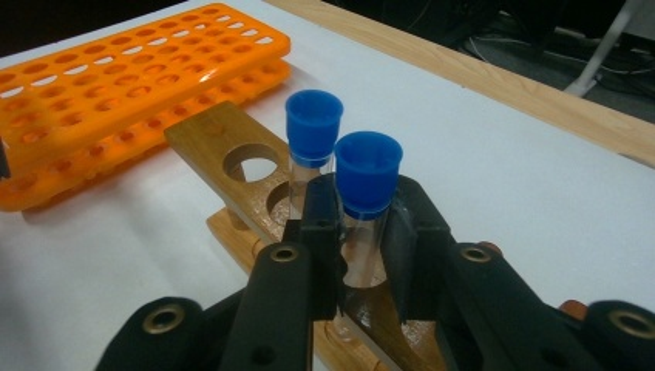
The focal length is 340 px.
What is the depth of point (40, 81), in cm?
25.8
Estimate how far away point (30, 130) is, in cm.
21.2
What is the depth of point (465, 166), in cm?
25.2
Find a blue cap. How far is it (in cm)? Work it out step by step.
Position in the image: (366, 150)
Edges: (369, 132), (369, 218)
Size in pixels = 218 - 132 = 86 px
Actual size: about 2.0 cm
Distance from the camera = focal length * actual size / size in pixels = 340 * 2.0 / 86 = 7.9 cm
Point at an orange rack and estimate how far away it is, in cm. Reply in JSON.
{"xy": [95, 98], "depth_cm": 23.5}
